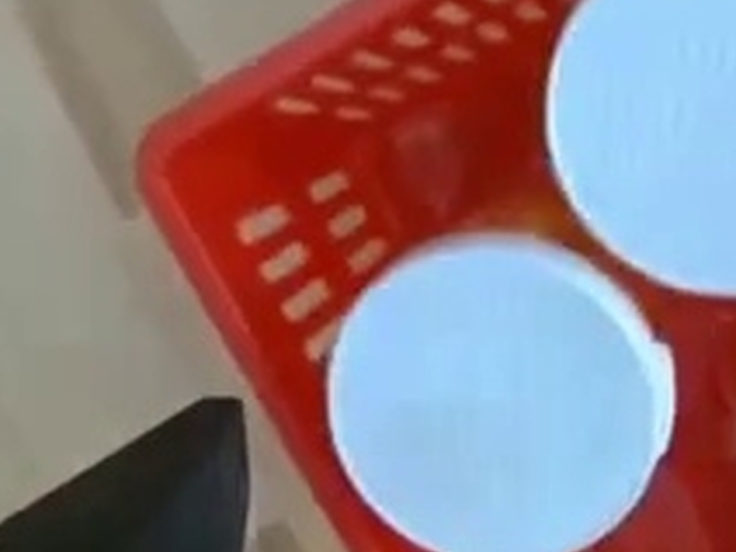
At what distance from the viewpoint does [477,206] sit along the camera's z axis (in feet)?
0.69

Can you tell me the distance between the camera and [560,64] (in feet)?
0.44

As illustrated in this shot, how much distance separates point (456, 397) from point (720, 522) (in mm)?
90

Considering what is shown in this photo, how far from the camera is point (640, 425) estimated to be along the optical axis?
0.14 meters

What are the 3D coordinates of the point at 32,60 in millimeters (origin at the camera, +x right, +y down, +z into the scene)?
(-67, -43, 230)

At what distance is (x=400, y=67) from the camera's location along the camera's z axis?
17.3 cm

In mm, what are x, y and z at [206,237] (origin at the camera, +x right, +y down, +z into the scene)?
(-23, -6, 164)

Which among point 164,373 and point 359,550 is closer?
point 359,550

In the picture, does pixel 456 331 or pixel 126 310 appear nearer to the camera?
pixel 456 331

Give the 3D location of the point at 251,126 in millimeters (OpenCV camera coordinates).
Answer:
(-16, -22, 164)

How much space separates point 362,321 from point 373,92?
0.05 metres

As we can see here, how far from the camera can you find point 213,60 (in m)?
0.22

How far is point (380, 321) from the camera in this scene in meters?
0.15

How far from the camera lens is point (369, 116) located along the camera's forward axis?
0.19 m

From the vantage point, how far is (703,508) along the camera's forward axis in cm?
21.1

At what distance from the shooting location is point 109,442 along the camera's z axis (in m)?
0.25

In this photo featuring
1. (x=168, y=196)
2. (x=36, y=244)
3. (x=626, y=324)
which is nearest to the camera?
(x=626, y=324)

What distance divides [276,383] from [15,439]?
10.9 cm

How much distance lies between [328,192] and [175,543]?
11.9cm

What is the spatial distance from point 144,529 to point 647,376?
3.05 inches

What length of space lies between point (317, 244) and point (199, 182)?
3.0 cm

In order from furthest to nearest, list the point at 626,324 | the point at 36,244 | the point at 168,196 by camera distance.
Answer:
the point at 36,244 → the point at 168,196 → the point at 626,324

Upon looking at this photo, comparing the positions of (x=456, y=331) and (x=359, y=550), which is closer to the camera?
(x=456, y=331)
